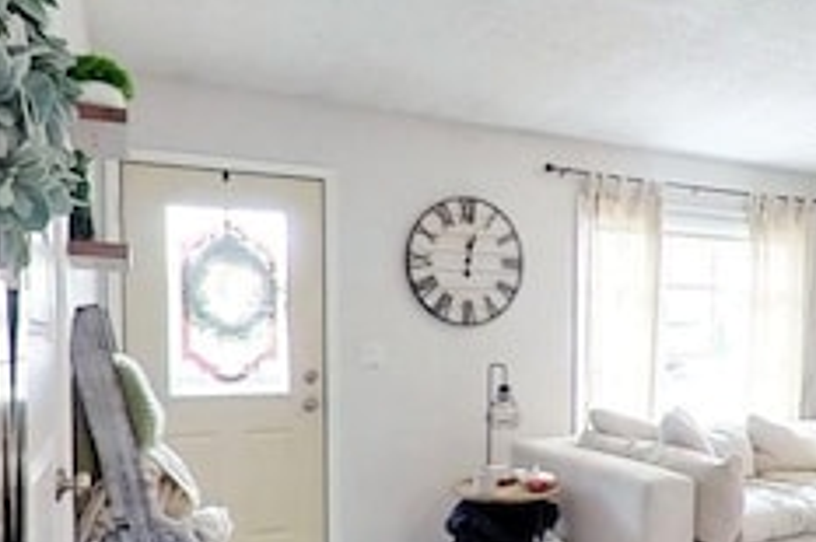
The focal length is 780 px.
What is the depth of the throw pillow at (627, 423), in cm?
366.8
